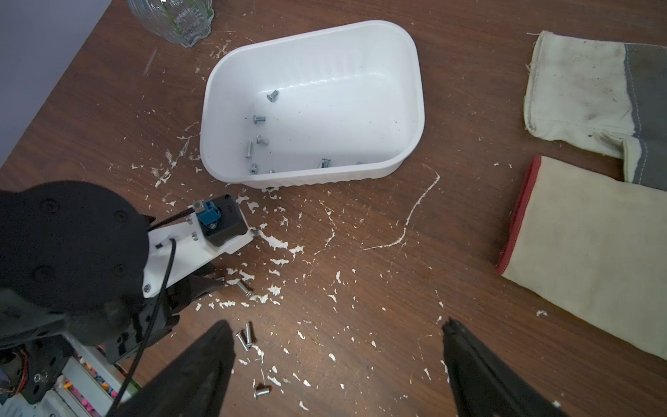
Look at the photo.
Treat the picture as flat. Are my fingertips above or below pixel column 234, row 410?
above
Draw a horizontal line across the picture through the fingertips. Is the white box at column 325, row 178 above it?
yes
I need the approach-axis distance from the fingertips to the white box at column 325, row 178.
176mm
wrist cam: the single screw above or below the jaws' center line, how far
down by 201mm
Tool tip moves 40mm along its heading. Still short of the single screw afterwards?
yes
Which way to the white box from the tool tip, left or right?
left
